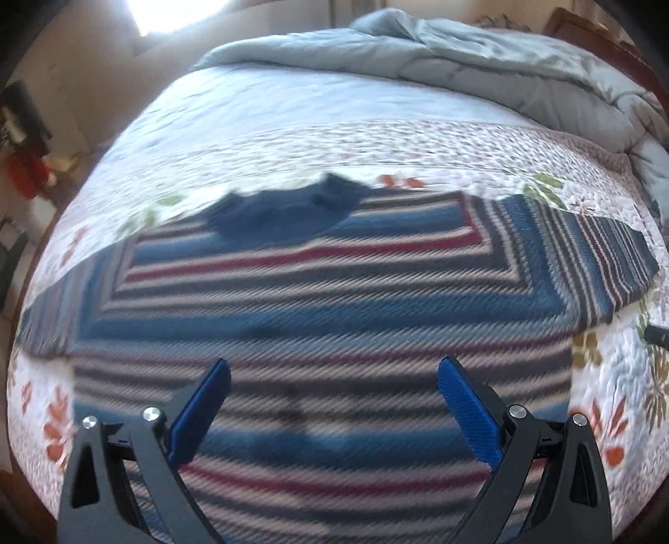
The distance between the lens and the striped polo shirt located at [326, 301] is 21.5cm.
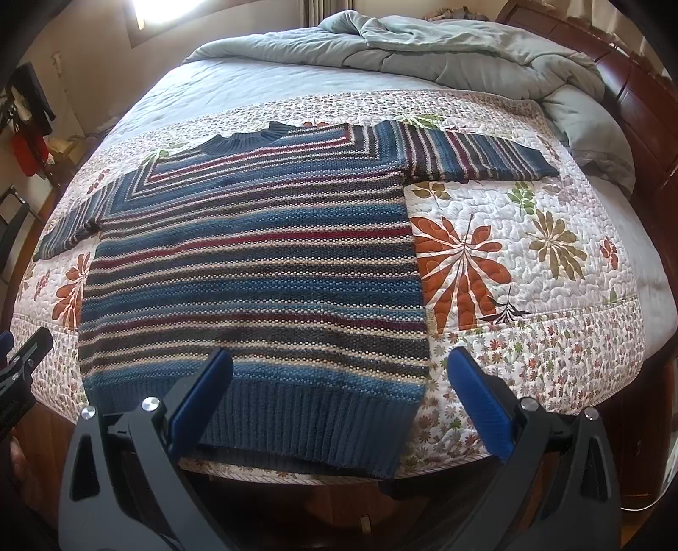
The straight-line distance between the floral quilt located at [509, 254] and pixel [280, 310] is 30.2cm.
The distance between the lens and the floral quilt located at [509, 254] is 30.1cm.
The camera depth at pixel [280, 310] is 27.3cm.
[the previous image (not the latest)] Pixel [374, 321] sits 20.2cm from the camera.
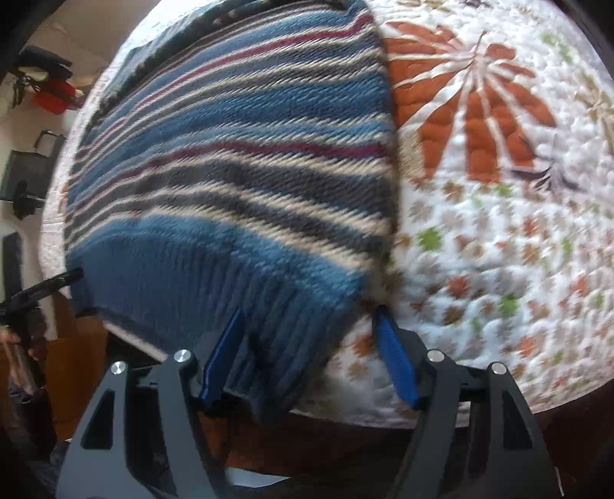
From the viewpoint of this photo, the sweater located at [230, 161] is 13.3cm away.
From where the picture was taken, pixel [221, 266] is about 12.5cm away.
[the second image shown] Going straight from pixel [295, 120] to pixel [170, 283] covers 42.9cm.
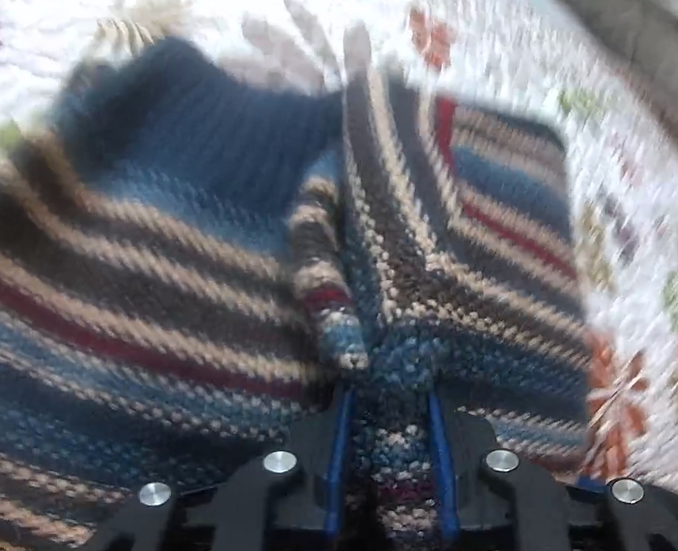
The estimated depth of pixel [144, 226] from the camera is 14.2cm.
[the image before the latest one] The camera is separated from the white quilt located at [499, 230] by 9.4cm.
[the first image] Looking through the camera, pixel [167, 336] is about 21.1cm away.
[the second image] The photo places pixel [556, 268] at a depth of 28.8cm.
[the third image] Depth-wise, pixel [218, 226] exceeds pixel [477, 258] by 3.0cm.
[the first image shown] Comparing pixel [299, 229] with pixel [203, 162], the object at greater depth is pixel [203, 162].
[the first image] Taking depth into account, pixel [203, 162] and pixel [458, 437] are 51.7cm apart.
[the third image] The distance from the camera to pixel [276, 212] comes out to 12.2cm.
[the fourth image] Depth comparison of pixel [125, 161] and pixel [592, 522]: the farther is pixel [125, 161].
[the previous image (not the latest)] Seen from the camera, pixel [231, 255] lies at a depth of 12.4cm.
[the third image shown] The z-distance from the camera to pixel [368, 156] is 11.1cm.
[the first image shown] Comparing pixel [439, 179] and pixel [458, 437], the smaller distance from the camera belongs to pixel [458, 437].
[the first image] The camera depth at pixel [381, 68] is 50.1cm.
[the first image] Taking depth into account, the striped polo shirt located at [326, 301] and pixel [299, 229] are 8.4cm apart.
